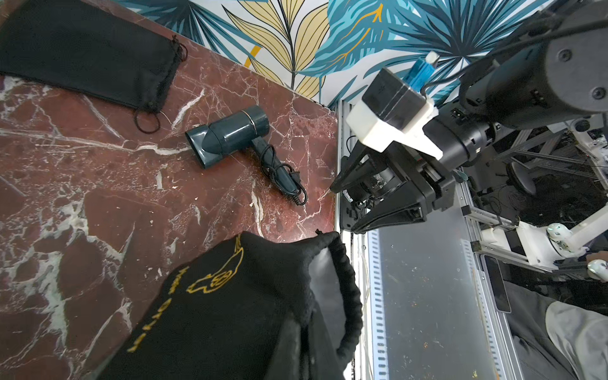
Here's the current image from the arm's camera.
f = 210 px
Q1. Which is closest to the camera between the surface at (287,167) and the surface at (498,339)?
A1. the surface at (287,167)

Q2. Which is closest to the camera between the surface at (201,69) and the surface at (283,320)?
A2. the surface at (283,320)

Q3. Where along the depth axis is the surface at (232,24), counting from the camera (millimeters)?
A3. 547 mm

Q4. What's the camera depth reading for the surface at (458,337) (millimeters)?
A4. 527 mm

Q5. For this image, determine the depth of the surface at (444,29). In millimeters, please.
A5. 512 mm

